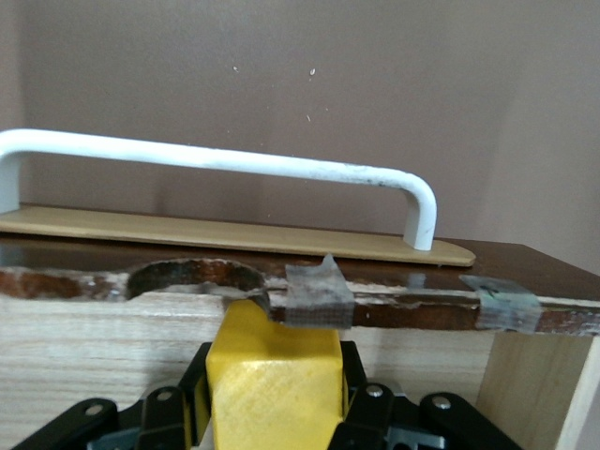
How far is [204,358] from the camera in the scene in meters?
0.141

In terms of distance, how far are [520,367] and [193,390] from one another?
0.151m

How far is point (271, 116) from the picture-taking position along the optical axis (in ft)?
0.862

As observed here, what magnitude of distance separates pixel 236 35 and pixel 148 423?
0.235 metres

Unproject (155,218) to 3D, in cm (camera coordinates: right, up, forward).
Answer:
(-5.7, 0.3, 13.9)

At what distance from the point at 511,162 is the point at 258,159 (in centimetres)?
25.4

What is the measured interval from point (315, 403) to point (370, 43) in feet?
0.774

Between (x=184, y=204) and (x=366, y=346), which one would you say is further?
(x=184, y=204)

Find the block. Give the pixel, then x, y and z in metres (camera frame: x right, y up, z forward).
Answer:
(273, 384), at (-0.010, -0.054, 0.123)

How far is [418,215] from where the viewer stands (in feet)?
0.455

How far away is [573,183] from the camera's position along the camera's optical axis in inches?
12.11

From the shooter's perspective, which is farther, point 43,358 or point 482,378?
point 482,378

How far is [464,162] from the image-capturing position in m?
0.291

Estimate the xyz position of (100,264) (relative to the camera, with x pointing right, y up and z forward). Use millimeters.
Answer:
(-55, -11, 99)

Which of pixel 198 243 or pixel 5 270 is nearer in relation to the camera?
pixel 5 270

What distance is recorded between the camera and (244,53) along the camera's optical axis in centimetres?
24.9

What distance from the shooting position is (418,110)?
274mm

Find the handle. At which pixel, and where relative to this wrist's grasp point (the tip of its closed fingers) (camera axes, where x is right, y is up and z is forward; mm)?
[224,161], offset (-16, 82, -40)

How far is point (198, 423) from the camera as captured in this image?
12.3 centimetres
